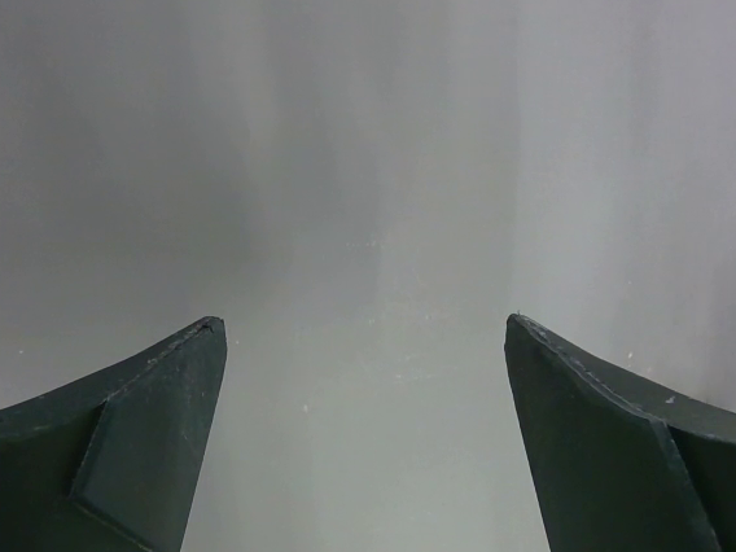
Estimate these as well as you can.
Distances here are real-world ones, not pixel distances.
[request] How far off is the spot at pixel [205, 525] from the spot at pixel [288, 71]?
[reply] 19.8 centimetres
[request] Could you estimate how far the spot at pixel [77, 302] is from the camera?
[reply] 18.6 centimetres
[request] The spot at pixel [585, 420]: less than 20 centimetres from camera? Reply YES or NO.
[reply] YES
[request] Please report how much more distance separates the camera from the spot at pixel [205, 525] than from the spot at pixel [288, 71].
[reply] 3.0 centimetres
[request] Compute the depth of the spot at pixel [506, 306] in camera coordinates.
[reply] 26.0 centimetres
